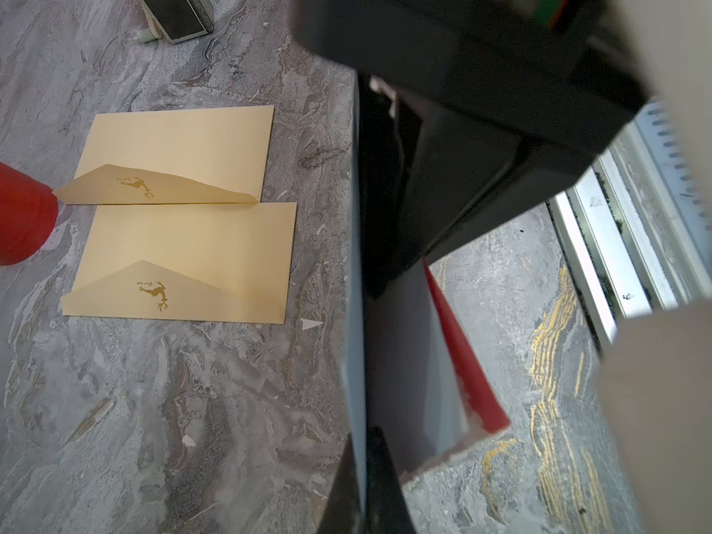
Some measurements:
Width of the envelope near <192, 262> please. I'd put it at 4.2 in.
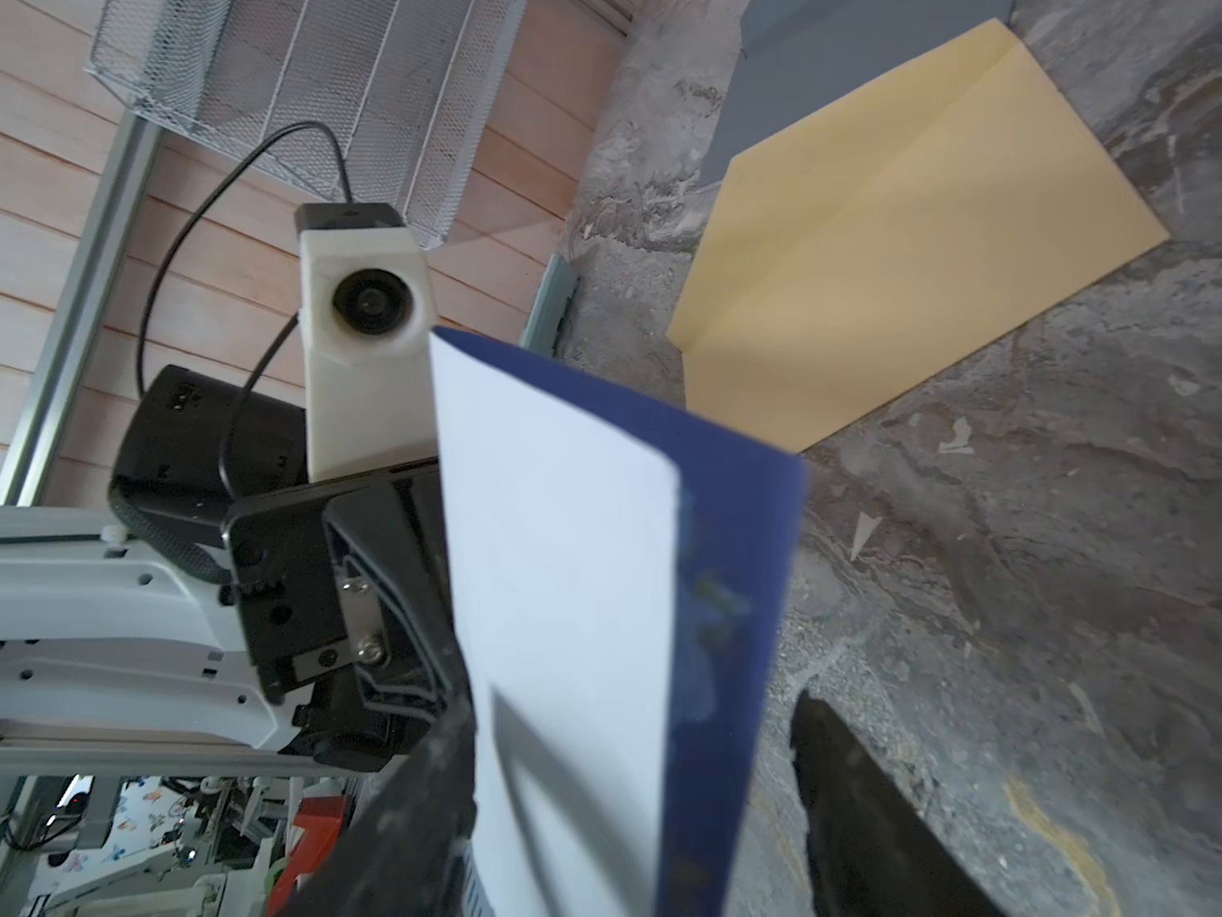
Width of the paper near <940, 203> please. I'd put it at 8.8 in.
